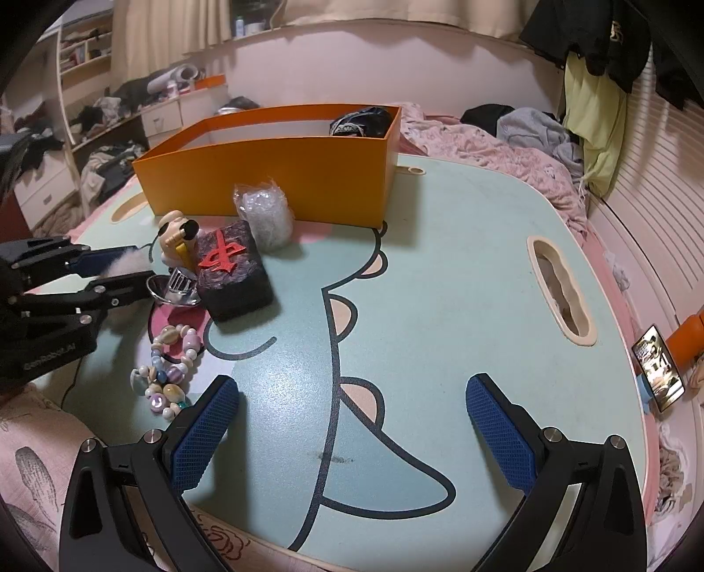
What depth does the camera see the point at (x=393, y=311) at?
Approx. 6.2 inches
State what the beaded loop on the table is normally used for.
Wearing as jewelry
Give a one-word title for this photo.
Tabletop
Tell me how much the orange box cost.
Can't tell from the photo
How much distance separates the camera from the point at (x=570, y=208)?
Approx. 24.4 inches
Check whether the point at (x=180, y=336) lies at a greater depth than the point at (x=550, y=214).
No
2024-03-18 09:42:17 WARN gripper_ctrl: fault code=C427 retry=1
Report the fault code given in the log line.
The fault code is C427.
